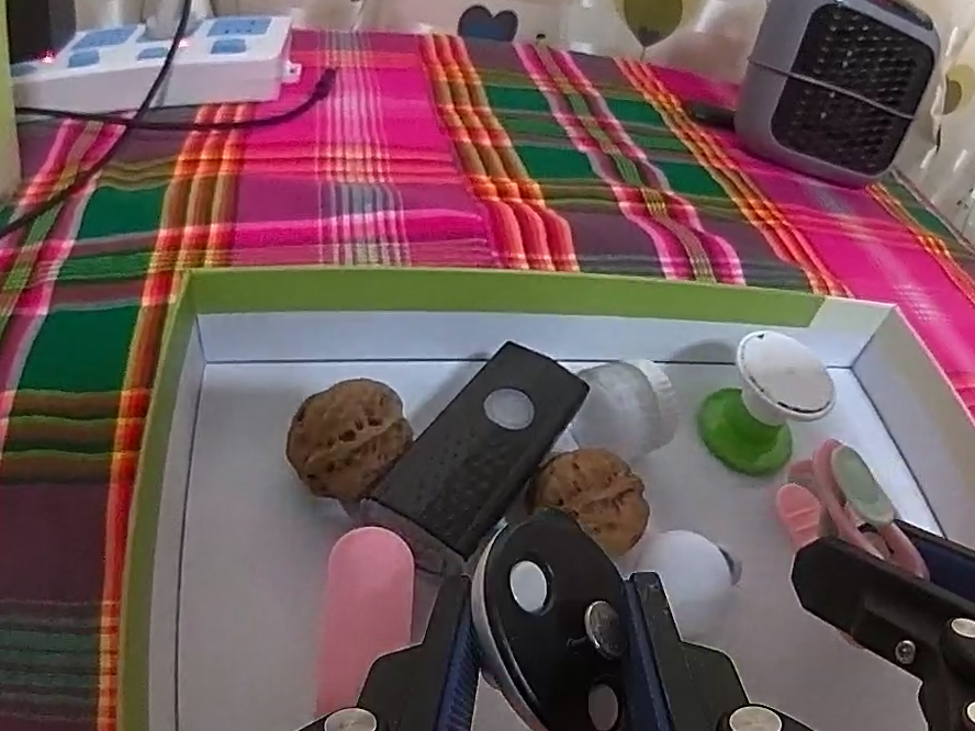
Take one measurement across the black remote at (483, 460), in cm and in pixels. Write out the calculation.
Real span: about 2.8 cm
Endpoints: (431, 420), (524, 492)
Apparent span = sqrt((524 - 431)^2 + (492 - 420)^2) = 118 px
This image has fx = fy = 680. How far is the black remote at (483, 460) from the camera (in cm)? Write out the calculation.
Distance = focal length * real span / apparent span = 680 * 2.8 / 118 = 16.1 cm
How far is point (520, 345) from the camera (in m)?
0.183
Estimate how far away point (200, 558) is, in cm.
14.4
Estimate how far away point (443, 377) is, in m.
0.197
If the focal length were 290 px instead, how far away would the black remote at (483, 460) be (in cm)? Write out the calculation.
Distance = focal length * real span / apparent span = 290 * 2.8 / 118 = 6.9 cm
